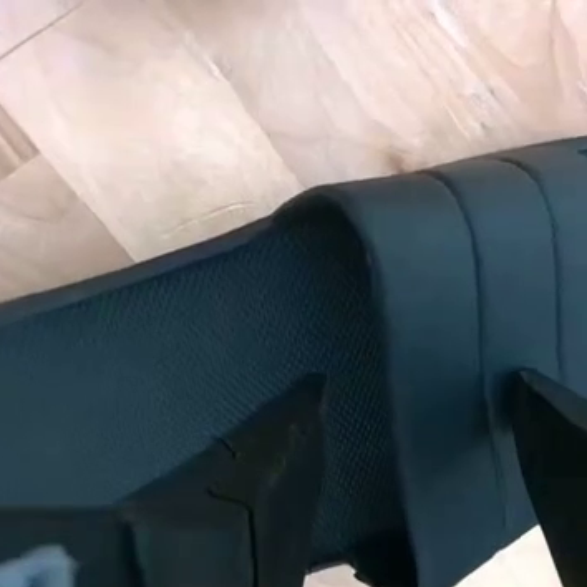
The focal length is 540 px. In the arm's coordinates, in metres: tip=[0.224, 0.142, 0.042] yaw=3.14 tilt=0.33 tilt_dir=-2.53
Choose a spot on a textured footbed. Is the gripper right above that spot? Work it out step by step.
Textured footbed: pixel (45, 408)
Where the gripper would land: (418, 392)
Offset right in the picture ≈ -0.079 m
Offset up in the picture ≈ -0.009 m
Picture right, in the arm's axes = (cos(yaw), sin(yaw)) = (cos(3.14), sin(3.14)) = (-1.000, 0.002)
Picture up, in the arm's axes = (-sin(yaw), cos(yaw)) = (-0.002, -1.000)
Move = offset right × picture right + offset up × picture up = -0.079 × (-1.000, 0.002) + (-0.009) × (-0.002, -1.000) = (0.079, 0.009) m
Target = tip + move = (0.224, 0.142) + (0.079, 0.009) = (0.303, 0.151) m
Length of the move = √(0.079² + 0.009²) = 0.080 m
Lined up (within 0.02 m)? 0.080 ≥ 0.02, so no
